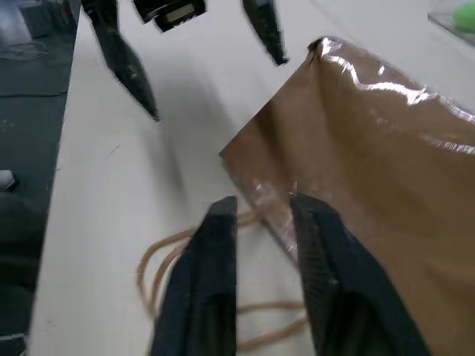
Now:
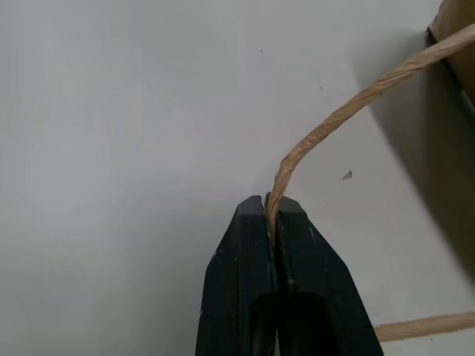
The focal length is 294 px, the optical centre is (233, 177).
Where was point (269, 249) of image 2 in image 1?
on the gripper
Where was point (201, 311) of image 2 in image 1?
on the gripper
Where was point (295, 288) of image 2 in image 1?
on the gripper
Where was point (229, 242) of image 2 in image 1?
on the gripper
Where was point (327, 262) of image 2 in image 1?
on the gripper
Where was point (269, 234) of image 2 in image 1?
on the gripper
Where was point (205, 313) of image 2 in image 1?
on the gripper
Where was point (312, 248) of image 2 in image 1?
on the gripper
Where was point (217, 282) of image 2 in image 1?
on the gripper
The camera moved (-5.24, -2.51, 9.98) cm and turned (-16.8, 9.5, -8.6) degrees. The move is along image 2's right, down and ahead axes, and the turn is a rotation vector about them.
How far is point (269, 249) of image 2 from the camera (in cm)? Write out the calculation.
Same point in image 1: it moves with the camera, so can't triangulate
Depth ≈ 6.7 cm
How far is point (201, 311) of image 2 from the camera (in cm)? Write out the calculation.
Same point in image 1: it moves with the camera, so can't triangulate
Depth ≈ 5.7 cm
